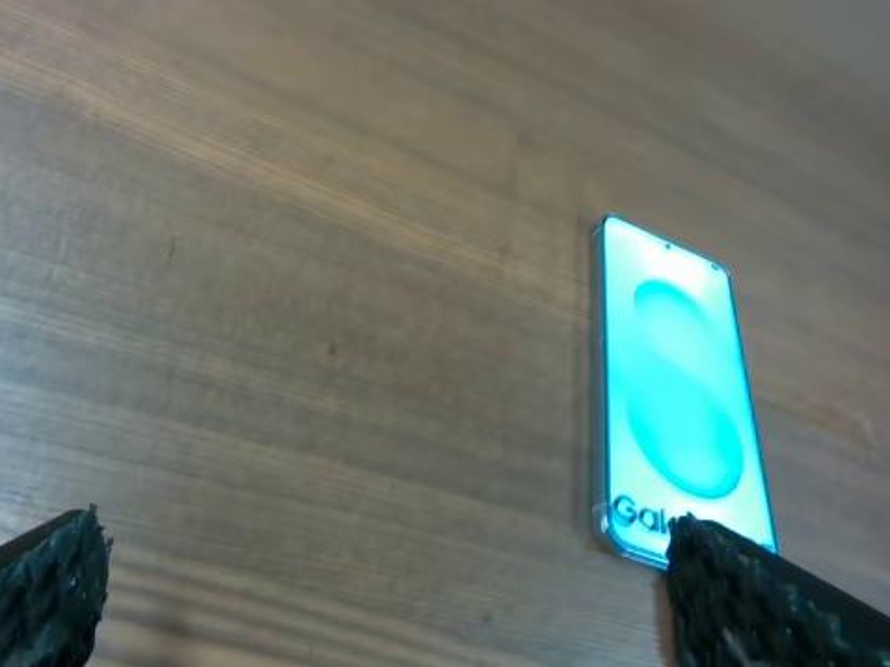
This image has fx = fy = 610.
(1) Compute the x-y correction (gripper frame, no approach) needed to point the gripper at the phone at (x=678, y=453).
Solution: Go 0.097 m right and 0.057 m down.
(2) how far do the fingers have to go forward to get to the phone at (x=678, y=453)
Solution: Around 0.098 m forward.
